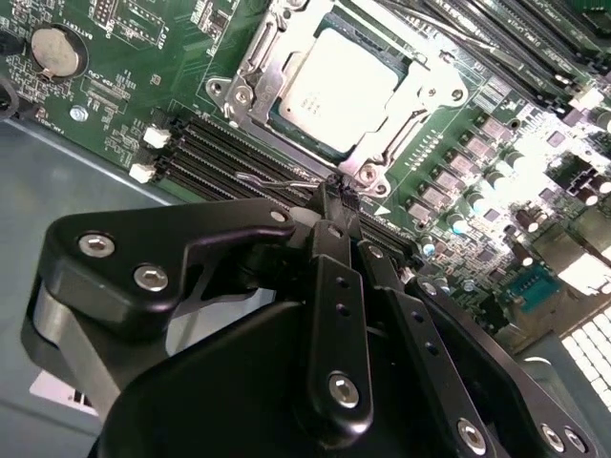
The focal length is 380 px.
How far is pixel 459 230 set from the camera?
0.196 meters

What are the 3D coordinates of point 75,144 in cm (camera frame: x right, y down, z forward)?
(-11.6, -4.2, 19.0)

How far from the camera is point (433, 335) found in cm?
9.0

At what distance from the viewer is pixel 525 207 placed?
197 millimetres

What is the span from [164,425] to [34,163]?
0.172 metres

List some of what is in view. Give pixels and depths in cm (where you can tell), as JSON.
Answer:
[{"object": "cpu cover", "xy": [396, 128], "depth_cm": 17.3}, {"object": "thin wire locking lever", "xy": [263, 182]}]

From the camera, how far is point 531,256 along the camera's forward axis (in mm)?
212

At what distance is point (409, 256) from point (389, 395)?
0.449 feet

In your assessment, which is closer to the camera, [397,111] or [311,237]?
[311,237]

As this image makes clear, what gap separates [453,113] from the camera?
17.4cm

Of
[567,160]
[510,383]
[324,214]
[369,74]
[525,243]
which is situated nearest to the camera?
[510,383]

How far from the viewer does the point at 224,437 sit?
5.6 centimetres

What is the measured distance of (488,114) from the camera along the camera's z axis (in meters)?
0.170

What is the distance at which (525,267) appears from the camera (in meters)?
0.216

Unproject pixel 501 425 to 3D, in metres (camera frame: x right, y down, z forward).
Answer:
(0.045, 0.045, 0.084)

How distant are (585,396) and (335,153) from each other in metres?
0.161

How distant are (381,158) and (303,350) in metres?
0.132
